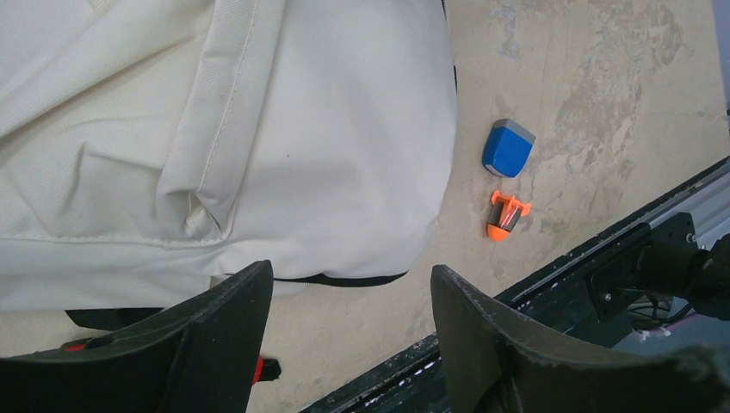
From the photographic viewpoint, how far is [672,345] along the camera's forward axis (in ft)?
1.735

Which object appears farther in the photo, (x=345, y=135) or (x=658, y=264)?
(x=658, y=264)

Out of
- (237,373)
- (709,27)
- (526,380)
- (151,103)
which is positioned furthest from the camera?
(709,27)

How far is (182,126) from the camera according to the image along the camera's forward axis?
0.200 m

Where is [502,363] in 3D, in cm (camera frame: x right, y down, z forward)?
(2.6, 3.0, 7.2)

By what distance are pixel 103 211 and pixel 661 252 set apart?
1.898 feet

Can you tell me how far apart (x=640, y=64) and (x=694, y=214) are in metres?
0.235

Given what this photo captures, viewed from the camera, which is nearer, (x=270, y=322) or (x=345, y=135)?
(x=345, y=135)

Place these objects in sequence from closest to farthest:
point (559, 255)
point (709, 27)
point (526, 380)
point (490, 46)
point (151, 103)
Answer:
point (526, 380) < point (151, 103) < point (490, 46) < point (559, 255) < point (709, 27)

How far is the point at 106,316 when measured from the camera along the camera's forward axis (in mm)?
271

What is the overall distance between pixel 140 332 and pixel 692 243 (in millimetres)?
668

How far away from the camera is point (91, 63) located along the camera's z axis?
0.191 metres

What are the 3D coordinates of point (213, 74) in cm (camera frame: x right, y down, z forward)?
(-8.6, -7.4, 20.3)

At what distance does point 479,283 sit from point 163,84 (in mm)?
346

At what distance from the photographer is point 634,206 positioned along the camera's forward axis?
0.485 metres

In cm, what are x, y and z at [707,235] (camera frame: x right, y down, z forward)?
(49.4, 4.0, 53.8)

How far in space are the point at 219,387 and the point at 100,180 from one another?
179 mm

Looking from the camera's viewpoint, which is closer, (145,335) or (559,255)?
(145,335)

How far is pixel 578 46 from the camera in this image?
428 mm

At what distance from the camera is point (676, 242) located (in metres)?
0.504

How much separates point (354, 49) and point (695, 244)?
1.859 feet

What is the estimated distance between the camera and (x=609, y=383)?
0.146ft

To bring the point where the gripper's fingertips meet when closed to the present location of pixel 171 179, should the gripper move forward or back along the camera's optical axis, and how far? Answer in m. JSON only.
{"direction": "forward", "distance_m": 0.064}

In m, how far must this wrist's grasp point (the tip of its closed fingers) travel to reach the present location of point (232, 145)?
0.122

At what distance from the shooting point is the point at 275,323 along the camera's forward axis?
1.088 feet

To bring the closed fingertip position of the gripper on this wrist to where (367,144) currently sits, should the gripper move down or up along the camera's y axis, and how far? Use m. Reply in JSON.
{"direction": "up", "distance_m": 0.070}

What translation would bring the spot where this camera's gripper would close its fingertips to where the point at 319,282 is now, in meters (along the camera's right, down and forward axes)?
(-0.033, 0.035, 0.148)
